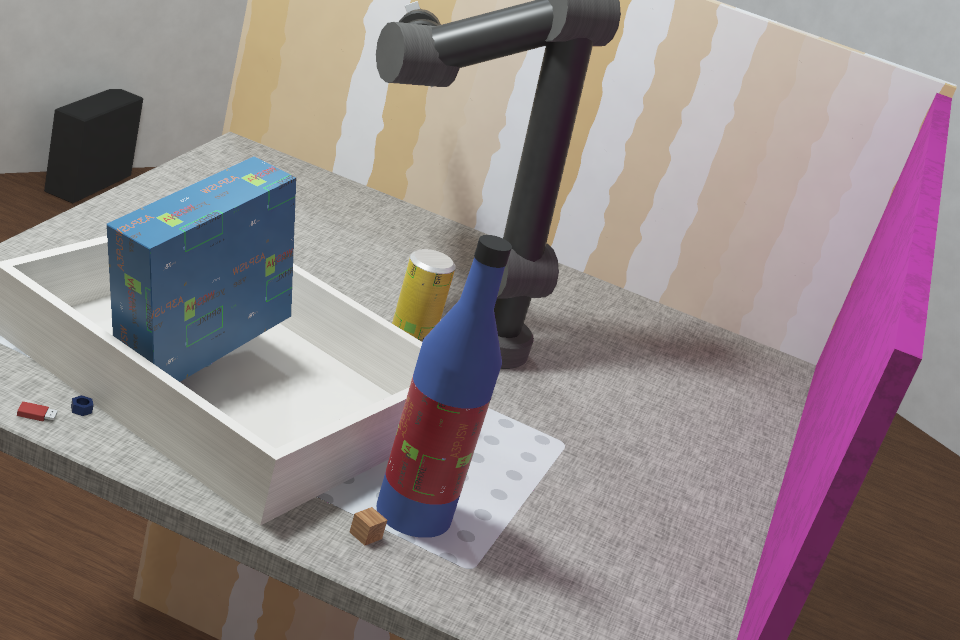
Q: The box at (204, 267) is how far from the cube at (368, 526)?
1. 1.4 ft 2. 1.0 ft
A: 2
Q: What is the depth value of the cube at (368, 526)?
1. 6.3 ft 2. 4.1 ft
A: 2
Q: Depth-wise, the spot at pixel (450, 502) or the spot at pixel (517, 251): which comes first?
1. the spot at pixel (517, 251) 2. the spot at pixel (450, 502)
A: 2
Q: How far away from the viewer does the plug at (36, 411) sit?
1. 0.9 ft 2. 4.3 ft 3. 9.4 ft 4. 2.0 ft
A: 2
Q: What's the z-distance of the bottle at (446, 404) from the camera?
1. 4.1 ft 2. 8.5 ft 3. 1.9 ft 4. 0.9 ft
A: 1
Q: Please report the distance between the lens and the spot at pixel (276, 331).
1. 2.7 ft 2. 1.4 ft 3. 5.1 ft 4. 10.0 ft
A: 3
